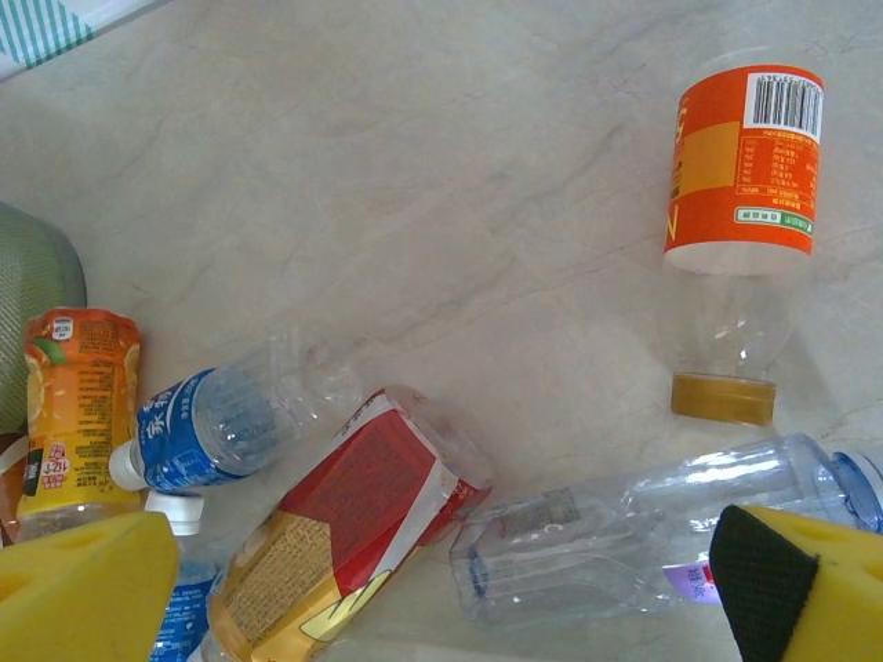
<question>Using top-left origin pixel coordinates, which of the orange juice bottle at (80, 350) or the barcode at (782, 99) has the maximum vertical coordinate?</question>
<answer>the orange juice bottle</answer>
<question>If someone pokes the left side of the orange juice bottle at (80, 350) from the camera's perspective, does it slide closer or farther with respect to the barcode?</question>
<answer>closer</answer>
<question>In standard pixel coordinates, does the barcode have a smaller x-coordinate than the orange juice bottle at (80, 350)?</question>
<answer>no</answer>
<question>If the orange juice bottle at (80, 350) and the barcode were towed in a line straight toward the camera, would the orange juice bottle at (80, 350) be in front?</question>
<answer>no</answer>
